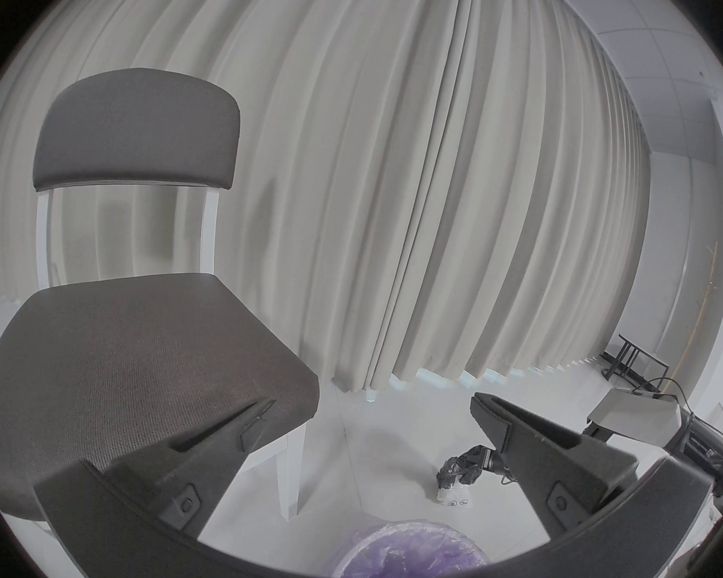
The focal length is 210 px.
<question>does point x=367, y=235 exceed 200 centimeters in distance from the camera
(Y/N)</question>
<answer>N</answer>
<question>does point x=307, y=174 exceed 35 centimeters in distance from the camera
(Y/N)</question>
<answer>Y</answer>
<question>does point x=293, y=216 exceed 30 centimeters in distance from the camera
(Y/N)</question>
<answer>Y</answer>
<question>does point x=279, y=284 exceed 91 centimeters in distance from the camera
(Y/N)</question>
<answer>N</answer>
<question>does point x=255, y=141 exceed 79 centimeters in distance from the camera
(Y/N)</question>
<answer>N</answer>
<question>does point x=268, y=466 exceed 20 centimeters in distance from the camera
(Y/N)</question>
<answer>Y</answer>
